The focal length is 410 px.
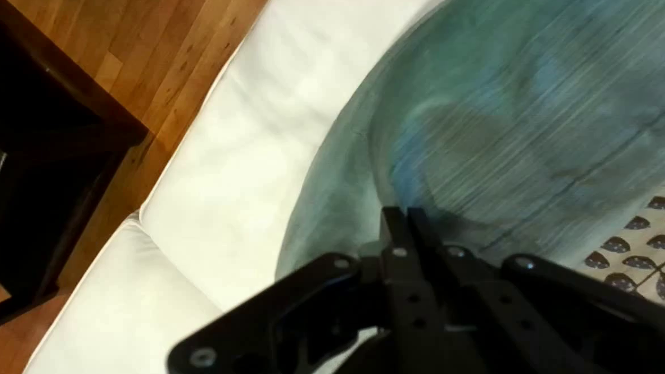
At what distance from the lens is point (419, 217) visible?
6.15 inches

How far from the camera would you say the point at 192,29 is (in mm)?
1145

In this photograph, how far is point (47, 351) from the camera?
815 millimetres

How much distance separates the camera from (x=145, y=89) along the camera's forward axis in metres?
1.242

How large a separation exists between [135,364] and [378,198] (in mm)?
764

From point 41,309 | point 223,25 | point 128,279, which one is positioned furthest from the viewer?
point 41,309

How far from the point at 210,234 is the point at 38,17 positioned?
45.21 inches

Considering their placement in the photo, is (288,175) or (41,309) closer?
(288,175)

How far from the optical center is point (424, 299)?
97mm

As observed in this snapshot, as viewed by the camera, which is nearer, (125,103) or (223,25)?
(223,25)

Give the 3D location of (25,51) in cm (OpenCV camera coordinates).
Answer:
(-88.8, -39.1, 118.9)

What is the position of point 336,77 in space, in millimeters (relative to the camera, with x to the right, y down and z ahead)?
(5, -140, 531)

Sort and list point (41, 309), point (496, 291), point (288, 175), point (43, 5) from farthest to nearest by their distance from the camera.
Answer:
point (41, 309), point (43, 5), point (288, 175), point (496, 291)

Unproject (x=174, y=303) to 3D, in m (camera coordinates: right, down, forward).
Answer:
(-0.269, 0.198, 0.698)

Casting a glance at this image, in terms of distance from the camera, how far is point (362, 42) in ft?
1.681

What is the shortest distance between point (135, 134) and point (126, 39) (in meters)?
0.277

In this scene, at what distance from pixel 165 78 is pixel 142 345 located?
781mm

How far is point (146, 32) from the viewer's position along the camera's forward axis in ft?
3.910

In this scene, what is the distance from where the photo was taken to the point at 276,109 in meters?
0.565

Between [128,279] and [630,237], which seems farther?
[128,279]

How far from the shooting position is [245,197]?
60.1 cm

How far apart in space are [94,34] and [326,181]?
1.362m

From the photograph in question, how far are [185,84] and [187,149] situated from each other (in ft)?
2.103
